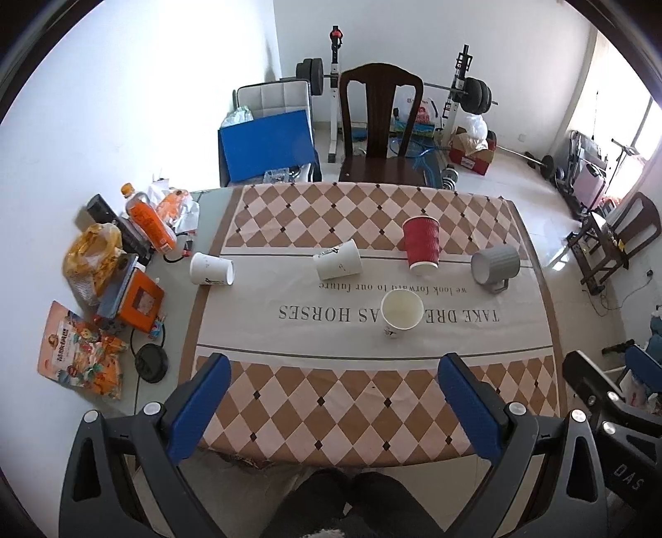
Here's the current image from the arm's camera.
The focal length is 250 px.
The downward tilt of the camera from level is 59°.
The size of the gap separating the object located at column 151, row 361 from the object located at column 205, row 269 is 167 mm.
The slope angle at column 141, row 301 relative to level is 89°.
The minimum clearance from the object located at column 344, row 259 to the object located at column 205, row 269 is 182 mm.
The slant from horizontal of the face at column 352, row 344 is 0°.
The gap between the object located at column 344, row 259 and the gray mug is 266 mm.
